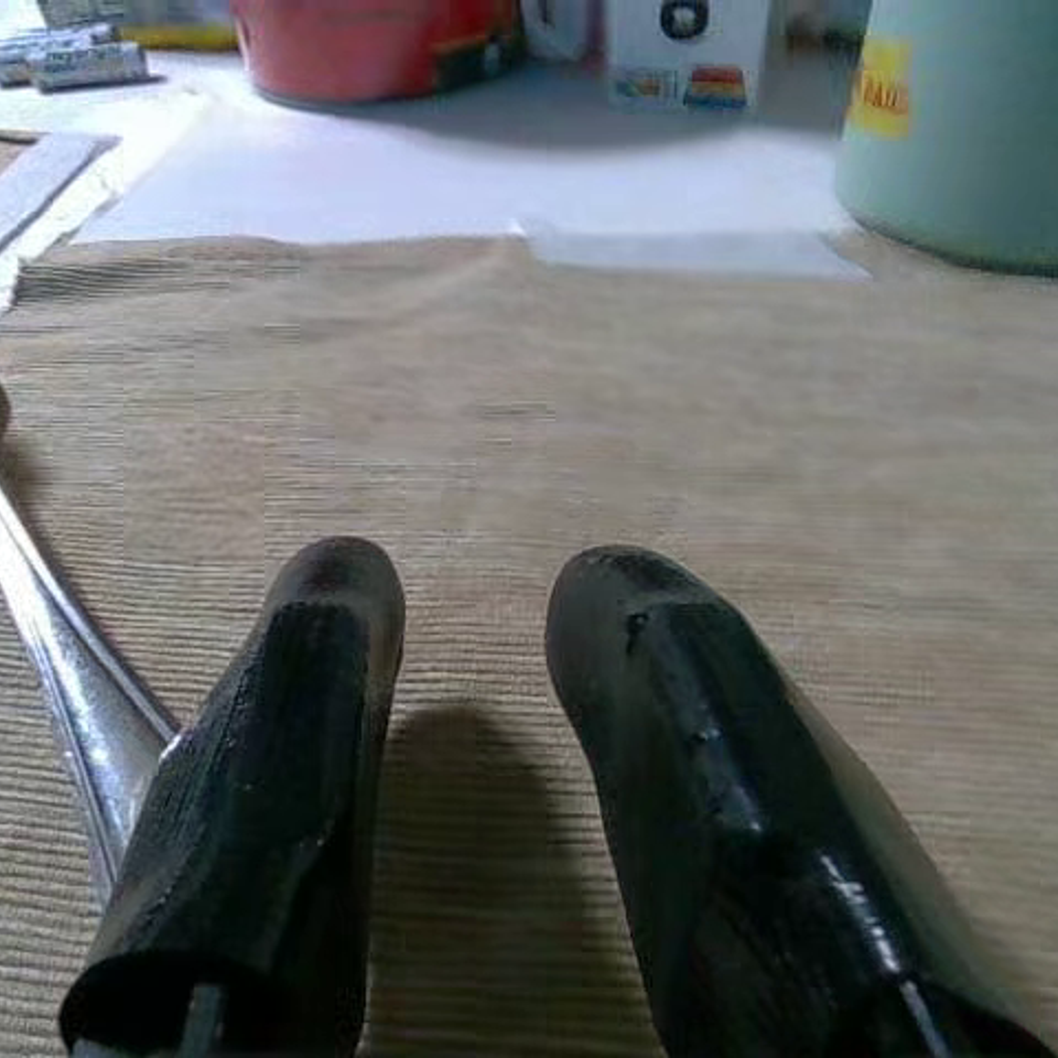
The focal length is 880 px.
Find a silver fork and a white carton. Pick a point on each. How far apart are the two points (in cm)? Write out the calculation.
Silver fork: pixel (113, 728), depth ≈ 11.4 cm
White carton: pixel (677, 54), depth ≈ 27.1 cm
Offset in the image plane ≈ 21.0 cm
Depth offset = 27.1 − 11.4 = 15.7 cm
Straight-line distance = √(offset in the image plane² + depth offset²) = √(21.0² + 15.7²) = 26.2 cm
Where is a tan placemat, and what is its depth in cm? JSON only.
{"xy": [873, 461], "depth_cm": 14.3}
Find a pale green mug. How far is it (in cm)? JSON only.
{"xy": [975, 142], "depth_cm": 17.6}
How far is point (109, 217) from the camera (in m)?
0.254
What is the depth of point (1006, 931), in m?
0.088
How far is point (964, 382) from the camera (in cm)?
15.8
